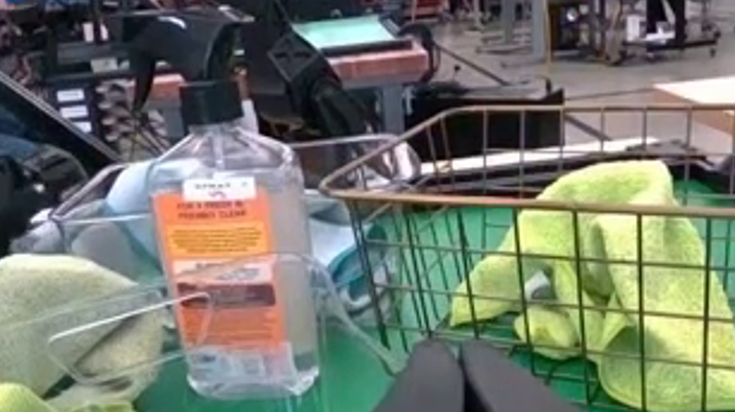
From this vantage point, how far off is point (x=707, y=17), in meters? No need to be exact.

5.04 meters

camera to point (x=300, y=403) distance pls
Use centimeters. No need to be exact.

45 centimeters

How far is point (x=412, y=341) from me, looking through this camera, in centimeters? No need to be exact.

50 centimeters

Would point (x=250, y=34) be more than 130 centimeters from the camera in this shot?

nope

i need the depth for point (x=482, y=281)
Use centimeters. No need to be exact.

52 centimeters

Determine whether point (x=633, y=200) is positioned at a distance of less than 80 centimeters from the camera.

yep

